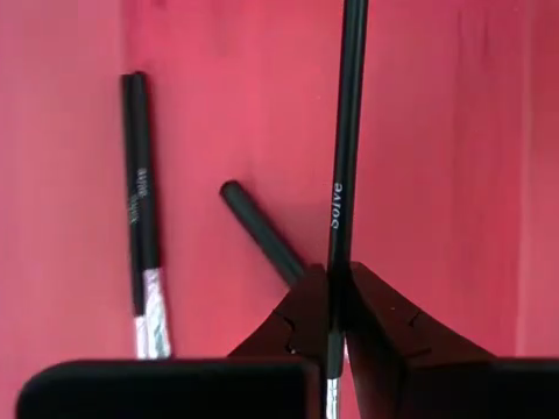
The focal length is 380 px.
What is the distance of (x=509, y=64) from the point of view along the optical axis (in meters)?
0.143

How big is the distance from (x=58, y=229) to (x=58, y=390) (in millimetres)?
159

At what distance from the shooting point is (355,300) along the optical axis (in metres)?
0.081

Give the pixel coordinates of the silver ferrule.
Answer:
(333, 378)

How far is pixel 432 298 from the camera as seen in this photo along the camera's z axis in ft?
0.507

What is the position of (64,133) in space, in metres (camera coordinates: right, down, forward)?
(-0.094, -0.033, 0.171)

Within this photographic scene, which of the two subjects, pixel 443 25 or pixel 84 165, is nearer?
pixel 443 25

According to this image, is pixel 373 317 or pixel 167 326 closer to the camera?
pixel 373 317

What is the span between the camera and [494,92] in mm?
145

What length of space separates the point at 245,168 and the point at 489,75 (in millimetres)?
106

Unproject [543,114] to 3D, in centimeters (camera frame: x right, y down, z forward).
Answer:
(10.5, -3.8, 14.2)

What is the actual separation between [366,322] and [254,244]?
9.5 centimetres

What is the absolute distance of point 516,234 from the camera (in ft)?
0.484

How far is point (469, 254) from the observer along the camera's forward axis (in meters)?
0.151

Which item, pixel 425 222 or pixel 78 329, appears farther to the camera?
pixel 78 329

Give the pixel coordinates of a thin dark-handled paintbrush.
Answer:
[344,139]

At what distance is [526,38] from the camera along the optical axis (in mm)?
141

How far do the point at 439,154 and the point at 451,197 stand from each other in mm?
18

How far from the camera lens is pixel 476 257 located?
0.494ft

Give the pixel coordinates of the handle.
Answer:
[339,210]
